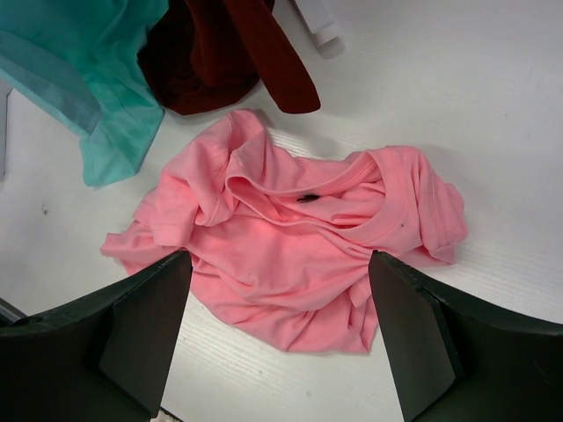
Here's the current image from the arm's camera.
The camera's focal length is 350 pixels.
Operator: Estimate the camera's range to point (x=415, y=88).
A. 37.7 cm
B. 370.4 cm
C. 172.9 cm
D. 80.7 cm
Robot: A.
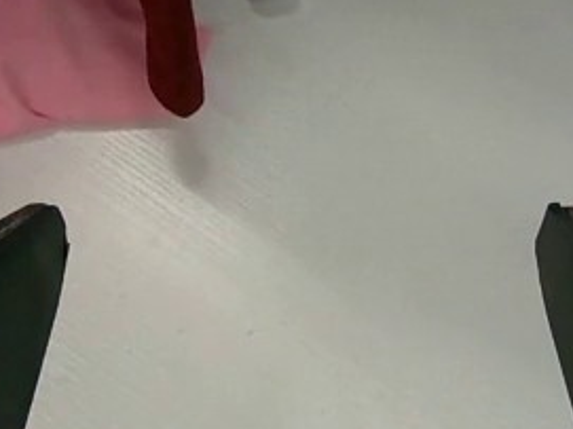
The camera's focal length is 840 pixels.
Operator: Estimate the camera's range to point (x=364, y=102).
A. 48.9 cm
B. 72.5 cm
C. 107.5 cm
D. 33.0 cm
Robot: A.
